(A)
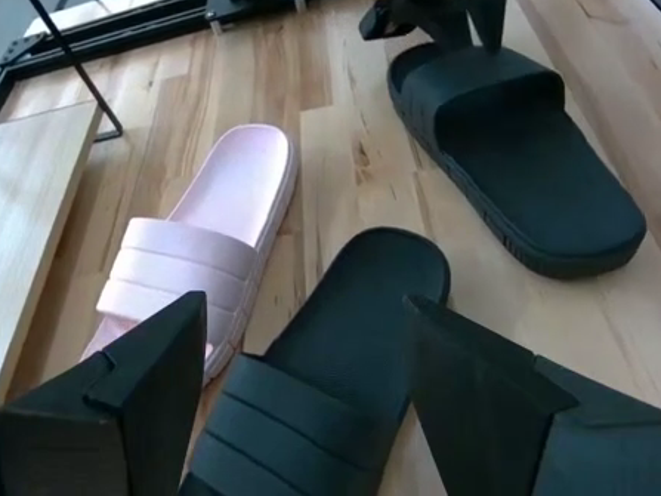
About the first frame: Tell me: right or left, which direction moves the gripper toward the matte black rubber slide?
Right.

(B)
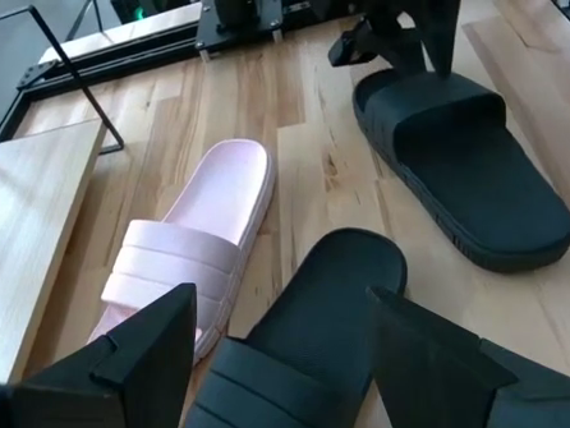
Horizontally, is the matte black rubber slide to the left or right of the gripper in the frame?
Right.

